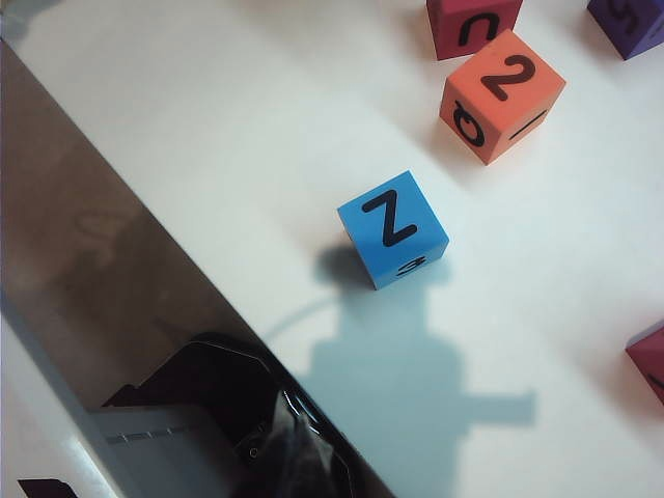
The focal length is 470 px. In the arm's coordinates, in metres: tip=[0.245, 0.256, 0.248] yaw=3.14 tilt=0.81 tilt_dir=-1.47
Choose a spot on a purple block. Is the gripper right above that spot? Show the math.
Purple block: at (633, 23)
Where the gripper would land: (364, 389)
Gap right in the picture ~ 0.179 m
Gap up in the picture ~ 0.236 m
Picture right, in the arm's axes = (cos(yaw), sin(yaw)) = (cos(3.14), sin(3.14)) = (-1.000, 0.002)
Picture up, in the arm's axes = (-sin(yaw), cos(yaw)) = (-0.002, -1.000)
Move = gap right * picture right + gap up * picture up = 0.179 * (-1.000, 0.002) + 0.236 * (-0.002, -1.000) = (-0.179, -0.236) m
New position = tip + move = (0.245, 0.256) + (-0.179, -0.236) = (0.066, 0.020) m
Length of the move = sqrt((-0.179)**2 + (-0.236)**2) = 0.296 m
Lined up (within 0.02 m)? 0.296 >= 0.02, so no
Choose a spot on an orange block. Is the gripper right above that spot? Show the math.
Orange block: at (503, 92)
Where the gripper would land: (364, 389)
Gap right in the picture ~ 0.087 m
Gap up in the picture ~ 0.176 m
Picture right, in the arm's axes = (cos(yaw), sin(yaw)) = (cos(3.14), sin(3.14)) = (-1.000, 0.002)
Picture up, in the arm's axes = (-sin(yaw), cos(yaw)) = (-0.002, -1.000)
Move = gap right * picture right + gap up * picture up = 0.087 * (-1.000, 0.002) + 0.176 * (-0.002, -1.000) = (-0.087, -0.176) m
New position = tip + move = (0.245, 0.256) + (-0.087, -0.176) = (0.158, 0.080) m
Length of the move = sqrt((-0.087)**2 + (-0.176)**2) = 0.196 m
Lined up (within 0.02 m)? 0.196 >= 0.02, so no
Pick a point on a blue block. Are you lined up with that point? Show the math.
Blue block: at (395, 230)
Where the gripper would land: (364, 389)
Gap right in the picture ~ 0.022 m
Gap up in the picture ~ 0.092 m
Picture right, in the arm's axes = (cos(yaw), sin(yaw)) = (cos(3.14), sin(3.14)) = (-1.000, 0.002)
Picture up, in the arm's axes = (-sin(yaw), cos(yaw)) = (-0.002, -1.000)
Move = gap right * picture right + gap up * picture up = 0.022 * (-1.000, 0.002) + 0.092 * (-0.002, -1.000) = (-0.022, -0.092) m
New position = tip + move = (0.245, 0.256) + (-0.022, -0.092) = (0.223, 0.164) m
Length of the move = sqrt((-0.022)**2 + (-0.092)**2) = 0.095 m
Lined up (within 0.02 m)? 0.095 >= 0.02, so no
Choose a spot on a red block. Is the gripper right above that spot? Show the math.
Red block: at (464, 25)
Where the gripper would land: (364, 389)
Gap right in the picture ~ 0.069 m
Gap up in the picture ~ 0.237 m
Picture right, in the arm's axes = (cos(yaw), sin(yaw)) = (cos(3.14), sin(3.14)) = (-1.000, 0.002)
Picture up, in the arm's axes = (-sin(yaw), cos(yaw)) = (-0.002, -1.000)
Move = gap right * picture right + gap up * picture up = 0.069 * (-1.000, 0.002) + 0.237 * (-0.002, -1.000) = (-0.069, -0.237) m
New position = tip + move = (0.245, 0.256) + (-0.069, -0.237) = (0.176, 0.019) m
Length of the move = sqrt((-0.069)**2 + (-0.237)**2) = 0.247 m
Lined up (within 0.02 m)? 0.247 >= 0.02, so no
